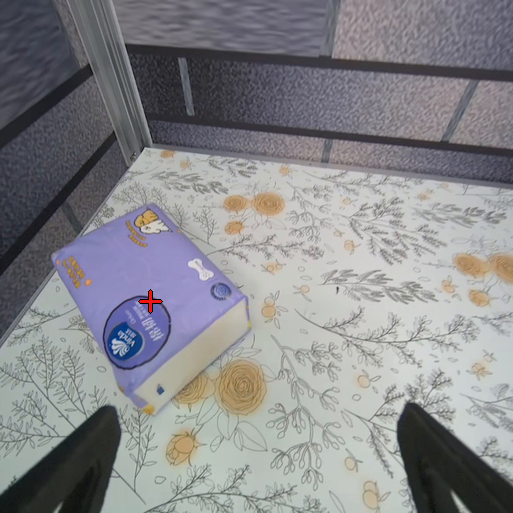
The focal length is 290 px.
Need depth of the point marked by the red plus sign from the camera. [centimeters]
19.9 cm
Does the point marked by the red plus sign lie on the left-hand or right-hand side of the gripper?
left
